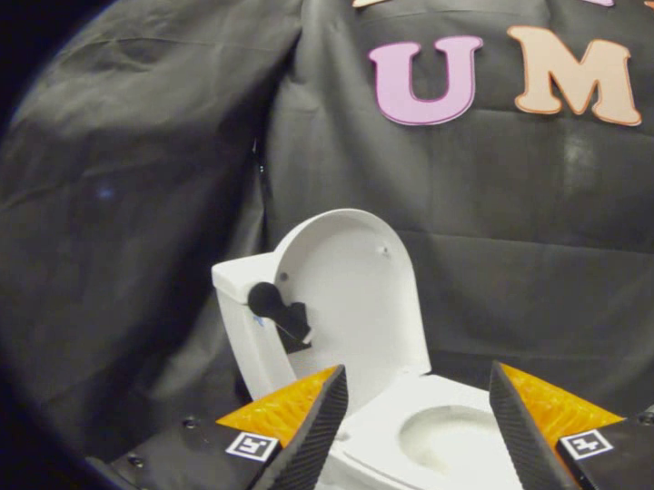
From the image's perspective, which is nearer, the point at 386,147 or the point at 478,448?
the point at 478,448

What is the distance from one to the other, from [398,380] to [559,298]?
0.48 metres

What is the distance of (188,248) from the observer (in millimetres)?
684

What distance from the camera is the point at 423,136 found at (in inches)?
26.94

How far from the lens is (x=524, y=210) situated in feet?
1.95

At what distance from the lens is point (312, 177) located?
0.86 metres

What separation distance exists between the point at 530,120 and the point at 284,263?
655 millimetres

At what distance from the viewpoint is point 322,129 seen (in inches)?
32.47

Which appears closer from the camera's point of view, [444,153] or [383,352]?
[383,352]

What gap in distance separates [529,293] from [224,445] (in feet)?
2.54

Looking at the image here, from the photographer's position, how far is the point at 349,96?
76.4 centimetres

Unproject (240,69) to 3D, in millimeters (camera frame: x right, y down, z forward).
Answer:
(-298, -550, 678)

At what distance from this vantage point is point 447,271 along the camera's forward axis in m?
0.71

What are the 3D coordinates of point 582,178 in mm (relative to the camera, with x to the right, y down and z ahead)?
(586, -200, 498)

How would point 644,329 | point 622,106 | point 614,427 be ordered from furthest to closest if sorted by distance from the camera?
point 644,329 → point 622,106 → point 614,427

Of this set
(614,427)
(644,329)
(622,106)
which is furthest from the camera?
(644,329)

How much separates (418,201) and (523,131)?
0.34 metres

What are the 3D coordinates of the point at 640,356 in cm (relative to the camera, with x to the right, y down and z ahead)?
(86.0, 38.2, 42.9)

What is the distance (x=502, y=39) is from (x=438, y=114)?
1.042 ft

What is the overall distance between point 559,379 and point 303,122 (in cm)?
117.5

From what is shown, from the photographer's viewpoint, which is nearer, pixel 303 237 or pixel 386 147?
pixel 303 237

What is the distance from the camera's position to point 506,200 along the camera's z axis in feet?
2.02

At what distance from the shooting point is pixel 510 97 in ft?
1.75
